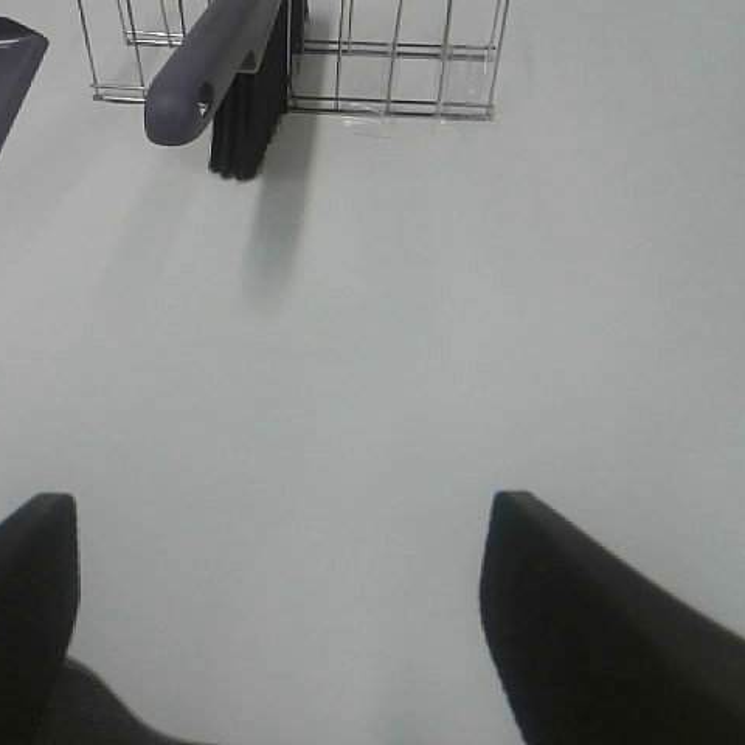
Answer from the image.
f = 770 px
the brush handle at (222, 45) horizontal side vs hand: left
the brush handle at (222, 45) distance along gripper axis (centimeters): 32.1
